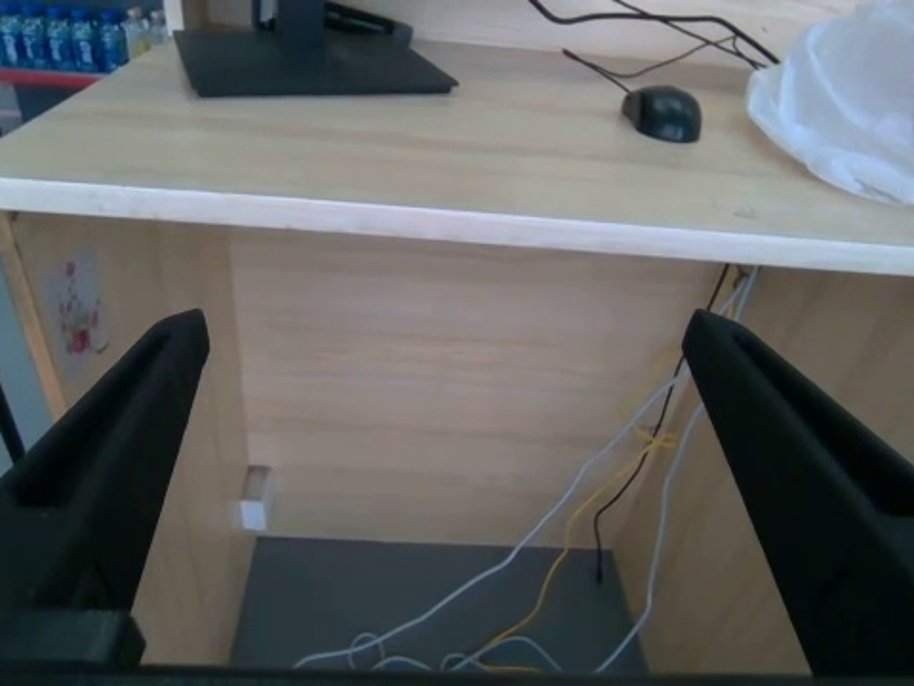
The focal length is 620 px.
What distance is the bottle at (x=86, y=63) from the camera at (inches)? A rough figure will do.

The depth is 67 in.

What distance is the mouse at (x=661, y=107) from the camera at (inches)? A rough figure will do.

The depth is 20 in.

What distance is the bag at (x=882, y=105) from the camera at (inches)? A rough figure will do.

The depth is 16 in.

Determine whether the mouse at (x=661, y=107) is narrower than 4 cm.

No

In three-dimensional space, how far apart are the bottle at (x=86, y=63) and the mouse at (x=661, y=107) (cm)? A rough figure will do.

Looks like 175 cm.

